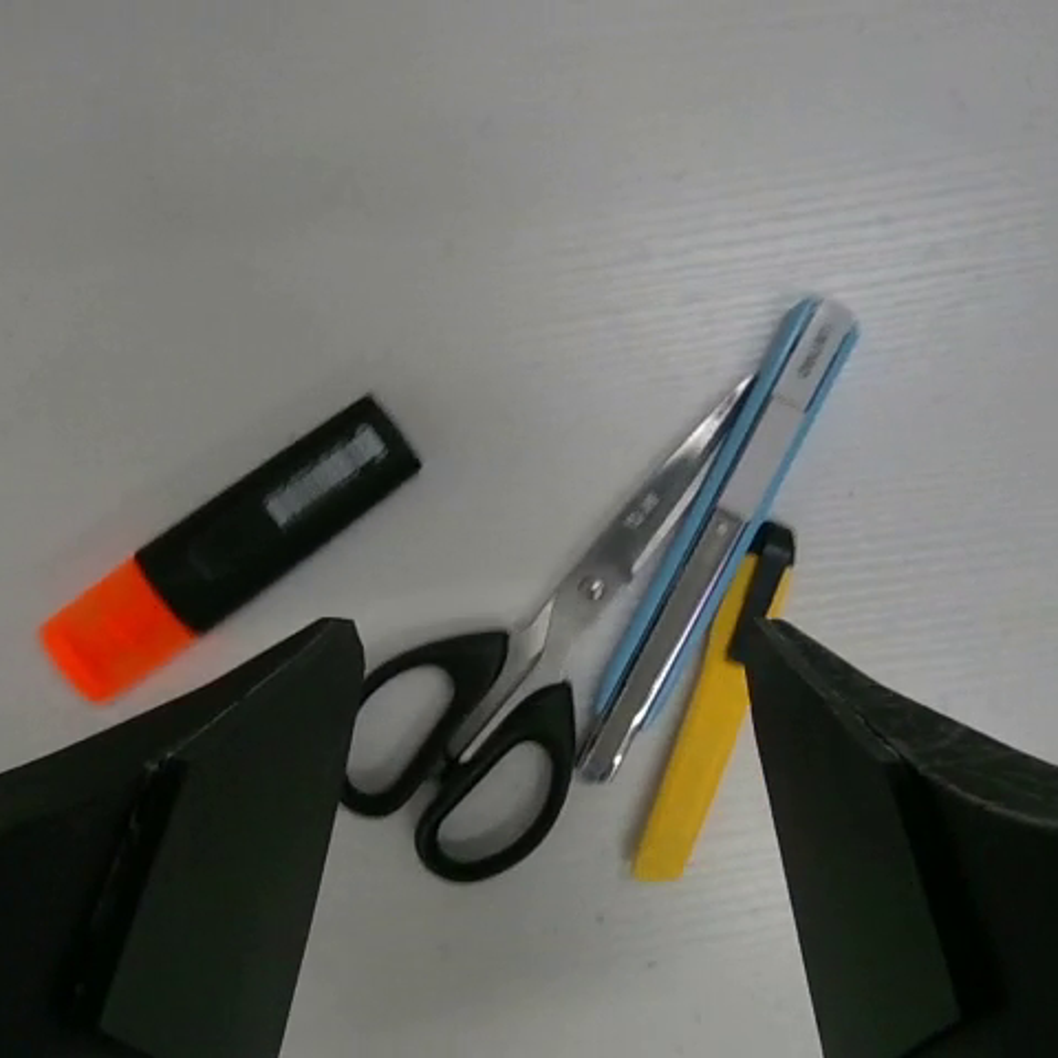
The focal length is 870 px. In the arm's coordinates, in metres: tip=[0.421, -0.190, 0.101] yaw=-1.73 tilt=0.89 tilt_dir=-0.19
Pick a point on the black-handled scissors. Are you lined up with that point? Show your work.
Black-handled scissors: pixel (512, 693)
Where the gripper would land if lowered straight down: (548, 603)
Error right in the picture ≈ -0.009 m
Error up in the picture ≈ -0.024 m
Picture right, in the arm's axes = (cos(yaw), sin(yaw)) = (cos(-1.73), sin(-1.73)) = (-0.159, -0.987)
Picture up, in the arm's axes = (-sin(yaw), cos(yaw)) = (0.987, -0.159)
Move = error right × picture right + error up × picture up = -0.009 × (-0.159, -0.987) + (-0.024) × (0.987, -0.159) = (-0.022, 0.013) m
New position = tip + move = (0.421, -0.190) + (-0.022, 0.013) = (0.399, -0.177) m
Distance to move = √((-0.022)² + 0.013²) = 0.026 m
Lined up (within 0.02 m)? 0.026 ≥ 0.02, so no
